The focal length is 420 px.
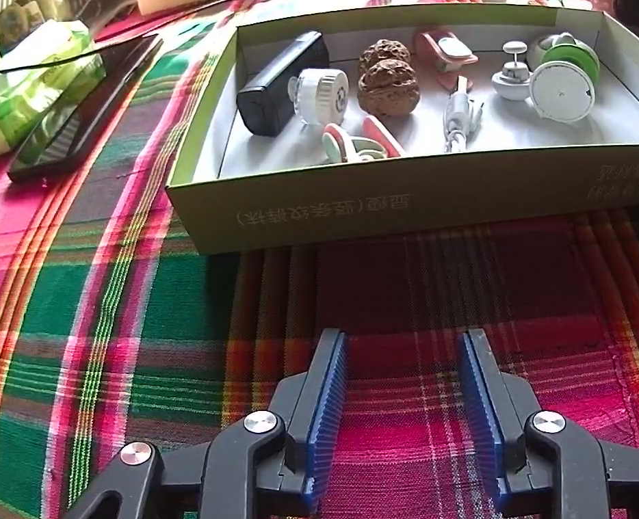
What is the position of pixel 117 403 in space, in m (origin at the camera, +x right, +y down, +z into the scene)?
(-0.074, 0.051, 0.132)

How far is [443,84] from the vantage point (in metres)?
0.206

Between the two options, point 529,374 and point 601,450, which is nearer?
point 601,450

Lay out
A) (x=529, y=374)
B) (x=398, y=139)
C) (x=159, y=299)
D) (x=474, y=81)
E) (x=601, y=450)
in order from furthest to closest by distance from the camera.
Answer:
(x=474, y=81)
(x=398, y=139)
(x=159, y=299)
(x=529, y=374)
(x=601, y=450)

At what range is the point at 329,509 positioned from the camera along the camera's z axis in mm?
102

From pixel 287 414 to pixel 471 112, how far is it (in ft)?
0.516

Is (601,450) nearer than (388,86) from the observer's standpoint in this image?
Yes

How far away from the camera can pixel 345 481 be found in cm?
10.6

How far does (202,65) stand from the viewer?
0.886 ft

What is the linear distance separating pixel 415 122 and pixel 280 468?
0.549ft

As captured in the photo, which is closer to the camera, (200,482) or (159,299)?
(200,482)

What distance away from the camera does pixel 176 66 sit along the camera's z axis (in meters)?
0.277

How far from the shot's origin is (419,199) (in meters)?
0.139

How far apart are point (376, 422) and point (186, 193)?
9.3 cm

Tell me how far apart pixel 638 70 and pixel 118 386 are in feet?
0.996

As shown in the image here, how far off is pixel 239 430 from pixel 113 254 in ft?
0.415

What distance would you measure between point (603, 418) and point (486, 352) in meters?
0.049

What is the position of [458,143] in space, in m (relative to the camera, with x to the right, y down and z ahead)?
(0.059, -0.050, 0.170)

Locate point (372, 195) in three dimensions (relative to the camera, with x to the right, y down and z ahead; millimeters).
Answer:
(17, -21, 137)

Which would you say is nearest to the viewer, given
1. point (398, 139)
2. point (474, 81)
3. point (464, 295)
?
point (464, 295)

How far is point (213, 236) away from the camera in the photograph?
0.151 metres

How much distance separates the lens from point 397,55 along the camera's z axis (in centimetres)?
19.5

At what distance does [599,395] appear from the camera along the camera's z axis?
0.341ft
